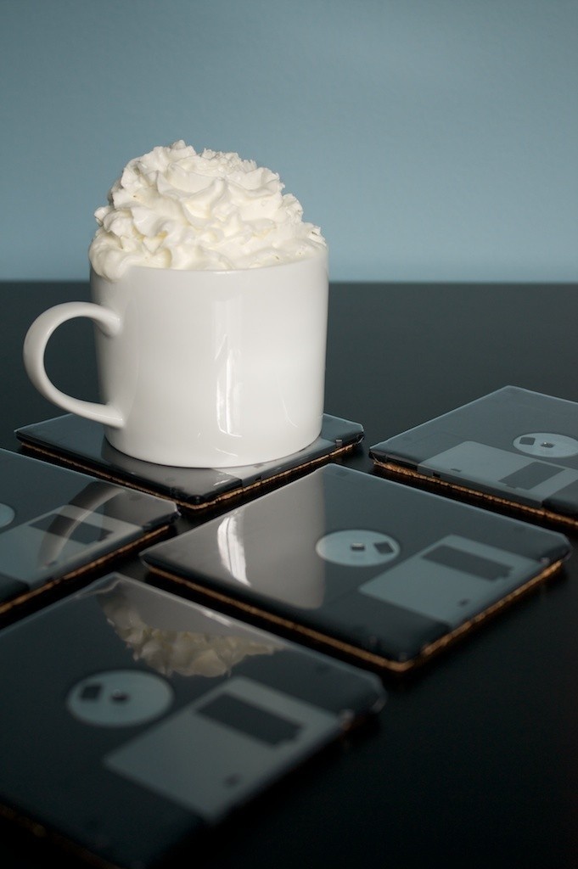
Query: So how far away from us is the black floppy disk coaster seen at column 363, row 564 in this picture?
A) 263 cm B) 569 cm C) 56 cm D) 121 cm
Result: C)
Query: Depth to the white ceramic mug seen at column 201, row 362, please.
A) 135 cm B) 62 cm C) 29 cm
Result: B)
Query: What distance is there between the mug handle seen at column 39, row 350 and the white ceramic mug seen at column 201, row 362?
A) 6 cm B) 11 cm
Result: A)
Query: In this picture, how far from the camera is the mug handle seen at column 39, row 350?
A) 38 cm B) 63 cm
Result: B)
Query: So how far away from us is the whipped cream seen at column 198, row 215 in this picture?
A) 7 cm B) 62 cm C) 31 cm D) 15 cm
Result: B)
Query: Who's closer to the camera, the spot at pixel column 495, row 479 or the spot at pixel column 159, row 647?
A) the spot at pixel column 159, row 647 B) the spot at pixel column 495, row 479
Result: A)
